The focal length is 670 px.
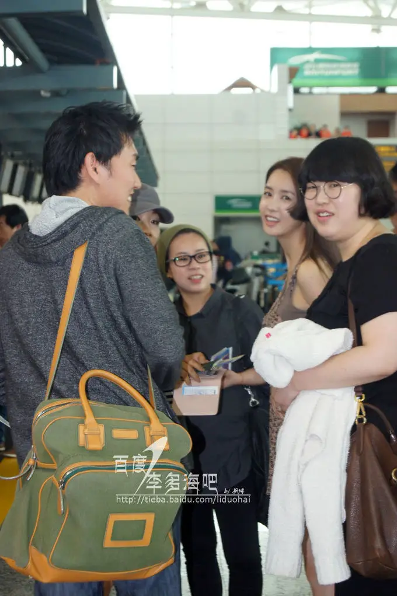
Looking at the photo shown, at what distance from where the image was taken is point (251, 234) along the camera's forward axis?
59.8ft

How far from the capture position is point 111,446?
1.46 meters

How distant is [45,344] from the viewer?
1618mm

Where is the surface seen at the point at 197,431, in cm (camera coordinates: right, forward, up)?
(-1, 253, -50)

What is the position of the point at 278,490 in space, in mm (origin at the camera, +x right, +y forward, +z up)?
(207, 1729, -499)

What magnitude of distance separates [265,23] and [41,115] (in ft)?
56.9

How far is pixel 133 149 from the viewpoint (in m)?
1.80

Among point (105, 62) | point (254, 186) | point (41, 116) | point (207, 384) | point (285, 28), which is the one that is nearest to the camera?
point (207, 384)

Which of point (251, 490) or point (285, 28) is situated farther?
point (285, 28)

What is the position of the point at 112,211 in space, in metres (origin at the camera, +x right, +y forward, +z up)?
(-0.21, 1.61, 0.21)

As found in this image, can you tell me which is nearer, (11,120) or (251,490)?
(251,490)

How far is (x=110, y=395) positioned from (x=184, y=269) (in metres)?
1.22

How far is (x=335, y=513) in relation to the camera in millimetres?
1604

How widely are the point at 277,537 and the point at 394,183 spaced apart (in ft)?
6.16

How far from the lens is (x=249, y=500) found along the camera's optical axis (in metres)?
2.49

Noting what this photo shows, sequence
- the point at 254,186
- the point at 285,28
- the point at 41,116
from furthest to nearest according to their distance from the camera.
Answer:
the point at 285,28 > the point at 254,186 > the point at 41,116

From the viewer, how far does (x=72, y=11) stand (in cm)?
303

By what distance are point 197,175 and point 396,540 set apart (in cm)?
1619

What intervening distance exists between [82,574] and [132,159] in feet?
3.38

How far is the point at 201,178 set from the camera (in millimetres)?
17297

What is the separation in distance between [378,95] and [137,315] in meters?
19.1

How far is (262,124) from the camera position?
56.4 ft

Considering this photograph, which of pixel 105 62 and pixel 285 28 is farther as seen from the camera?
pixel 285 28
